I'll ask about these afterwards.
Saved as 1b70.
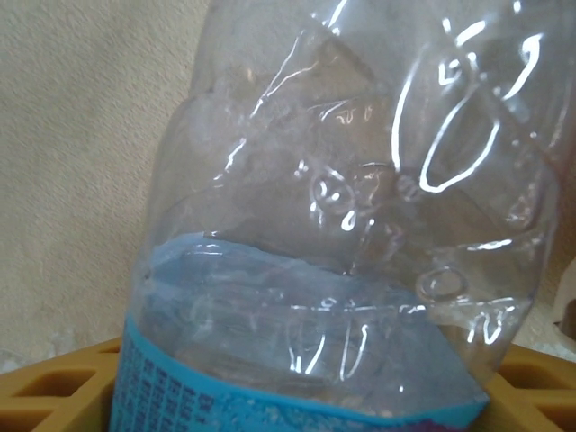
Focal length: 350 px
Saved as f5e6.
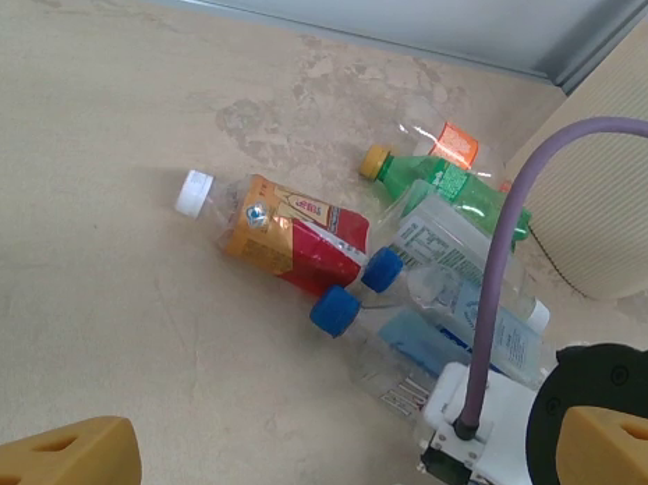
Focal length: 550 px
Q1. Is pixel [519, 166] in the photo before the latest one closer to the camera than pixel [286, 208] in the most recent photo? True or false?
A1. true

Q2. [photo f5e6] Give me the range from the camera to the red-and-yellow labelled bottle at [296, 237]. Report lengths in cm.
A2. around 35.6 cm

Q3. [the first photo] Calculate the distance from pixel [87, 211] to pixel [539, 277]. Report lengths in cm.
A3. around 12.3 cm

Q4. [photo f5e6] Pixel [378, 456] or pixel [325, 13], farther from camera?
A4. pixel [325, 13]

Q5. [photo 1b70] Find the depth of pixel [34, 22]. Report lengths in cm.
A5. around 8.0 cm

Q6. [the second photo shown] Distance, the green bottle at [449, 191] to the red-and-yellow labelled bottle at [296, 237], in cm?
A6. around 17.6 cm

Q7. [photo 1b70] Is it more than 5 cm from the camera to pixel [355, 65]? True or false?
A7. true

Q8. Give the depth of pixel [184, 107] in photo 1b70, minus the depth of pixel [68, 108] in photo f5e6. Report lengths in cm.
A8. -30.9 cm

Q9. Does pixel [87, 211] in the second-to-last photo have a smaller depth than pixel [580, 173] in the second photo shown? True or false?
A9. true

